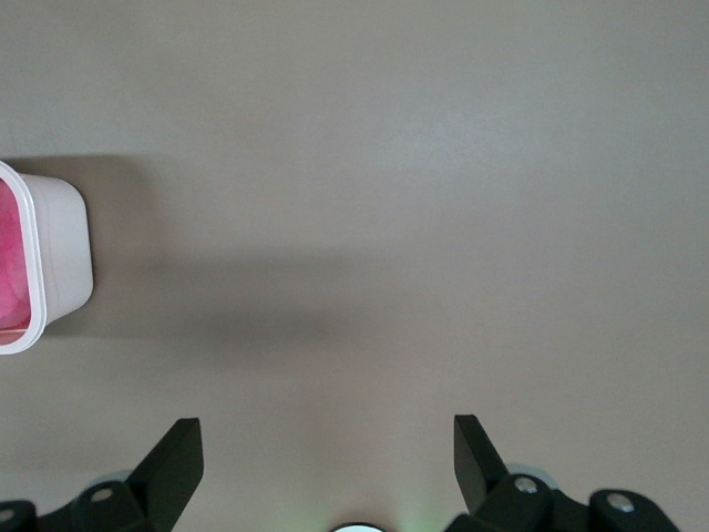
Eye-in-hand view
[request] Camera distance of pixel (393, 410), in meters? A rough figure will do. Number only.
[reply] 0.66
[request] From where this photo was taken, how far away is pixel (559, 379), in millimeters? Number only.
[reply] 633
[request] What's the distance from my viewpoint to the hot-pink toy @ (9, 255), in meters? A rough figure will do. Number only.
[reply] 0.52
